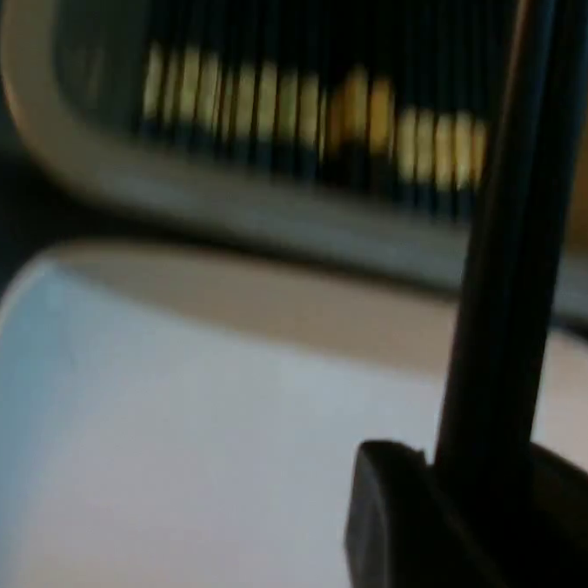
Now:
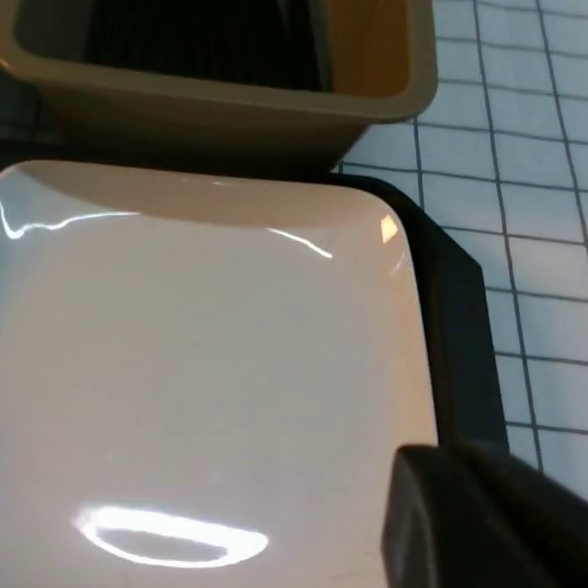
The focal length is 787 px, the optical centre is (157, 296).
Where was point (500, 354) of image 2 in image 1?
out of view
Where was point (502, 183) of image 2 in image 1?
out of view
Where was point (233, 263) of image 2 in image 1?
[368, 423]
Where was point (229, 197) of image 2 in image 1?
[381, 325]
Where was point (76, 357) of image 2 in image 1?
[123, 568]
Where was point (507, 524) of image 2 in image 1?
on the gripper
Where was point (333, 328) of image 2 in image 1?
hidden
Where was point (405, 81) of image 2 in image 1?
out of view
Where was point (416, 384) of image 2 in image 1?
out of view
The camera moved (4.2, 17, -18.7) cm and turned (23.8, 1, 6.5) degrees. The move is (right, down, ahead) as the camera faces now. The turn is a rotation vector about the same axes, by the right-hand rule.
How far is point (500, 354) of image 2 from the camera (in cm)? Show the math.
Same point in image 1: out of view, so can't triangulate
Estimated depth ≈ 42.8 cm
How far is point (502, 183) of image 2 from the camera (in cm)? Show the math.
Same point in image 1: out of view, so can't triangulate
Estimated depth ≈ 48.9 cm
